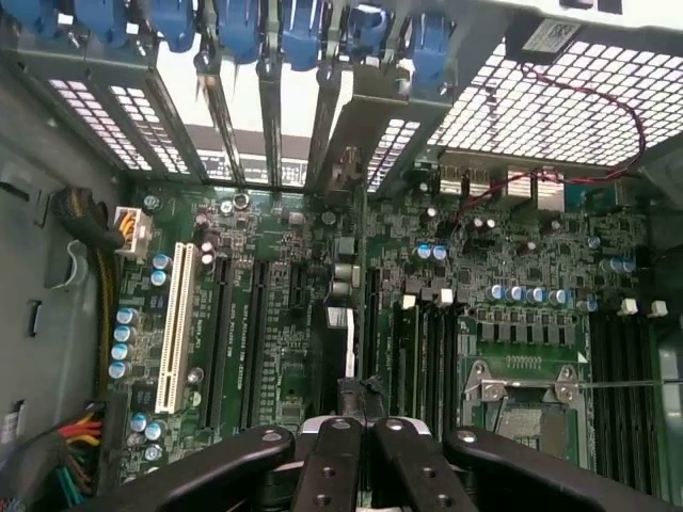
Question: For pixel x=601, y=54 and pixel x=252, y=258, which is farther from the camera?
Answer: pixel x=252, y=258

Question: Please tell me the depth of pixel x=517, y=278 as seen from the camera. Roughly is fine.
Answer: 256mm

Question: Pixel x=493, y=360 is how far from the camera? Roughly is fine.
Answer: 245mm

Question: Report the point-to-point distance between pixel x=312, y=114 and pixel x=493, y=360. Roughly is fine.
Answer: 173mm

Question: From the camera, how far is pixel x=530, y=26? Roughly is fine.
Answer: 119mm

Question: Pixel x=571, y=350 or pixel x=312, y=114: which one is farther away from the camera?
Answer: pixel x=571, y=350

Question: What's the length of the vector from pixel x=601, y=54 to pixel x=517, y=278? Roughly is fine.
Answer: 139mm

